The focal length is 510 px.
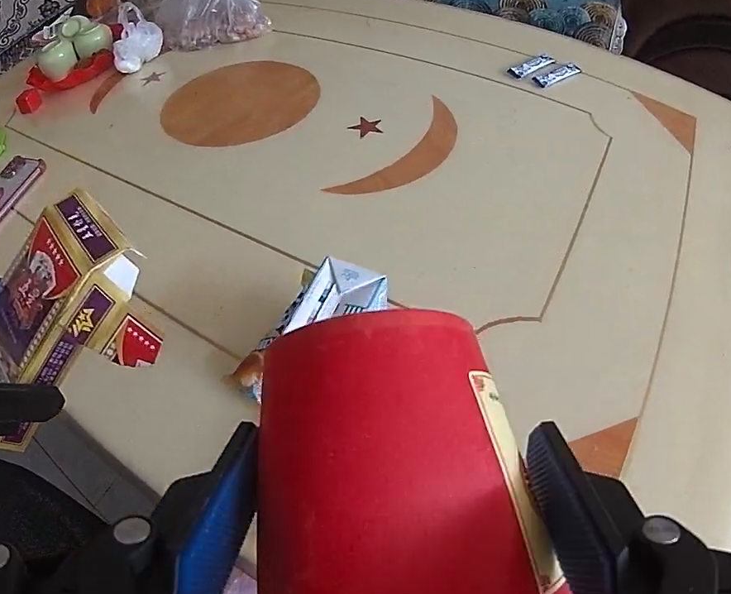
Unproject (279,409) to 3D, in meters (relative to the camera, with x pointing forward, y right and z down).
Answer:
(0.102, -0.018, 0.023)

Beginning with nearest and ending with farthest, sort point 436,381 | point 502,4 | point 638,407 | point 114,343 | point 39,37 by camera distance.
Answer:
point 436,381 → point 114,343 → point 638,407 → point 39,37 → point 502,4

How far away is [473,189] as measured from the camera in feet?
1.534

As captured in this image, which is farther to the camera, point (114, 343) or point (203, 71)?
point (203, 71)

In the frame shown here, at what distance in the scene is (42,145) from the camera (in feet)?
1.900

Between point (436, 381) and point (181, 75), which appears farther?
point (181, 75)

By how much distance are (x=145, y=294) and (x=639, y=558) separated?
16.78 inches

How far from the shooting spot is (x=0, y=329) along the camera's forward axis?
0.176 metres

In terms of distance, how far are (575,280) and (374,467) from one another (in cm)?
35.9

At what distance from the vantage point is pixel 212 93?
60.1 centimetres

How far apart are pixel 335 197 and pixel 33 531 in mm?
404

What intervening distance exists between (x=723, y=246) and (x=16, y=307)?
0.559 meters

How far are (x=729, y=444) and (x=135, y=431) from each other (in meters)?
0.450

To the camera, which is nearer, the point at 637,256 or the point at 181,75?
the point at 637,256

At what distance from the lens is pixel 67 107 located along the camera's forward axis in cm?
63.4

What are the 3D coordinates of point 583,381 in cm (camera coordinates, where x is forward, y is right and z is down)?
(34.6, 16.0, 6.2)

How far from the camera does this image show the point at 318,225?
44.9cm

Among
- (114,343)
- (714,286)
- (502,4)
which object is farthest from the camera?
(502,4)

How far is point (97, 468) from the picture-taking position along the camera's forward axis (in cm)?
79.5

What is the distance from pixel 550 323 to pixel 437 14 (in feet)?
1.903

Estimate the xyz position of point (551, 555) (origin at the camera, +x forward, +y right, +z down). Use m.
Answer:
(0.083, 0.035, 0.049)

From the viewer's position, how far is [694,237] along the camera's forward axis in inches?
16.63

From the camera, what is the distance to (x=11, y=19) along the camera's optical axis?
1274mm
